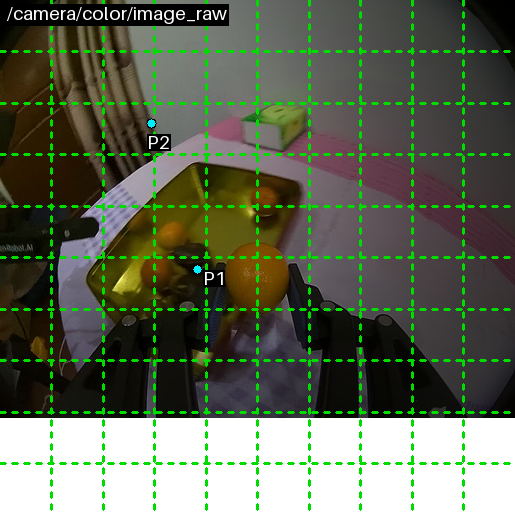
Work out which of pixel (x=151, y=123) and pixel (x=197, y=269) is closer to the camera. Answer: pixel (x=197, y=269)
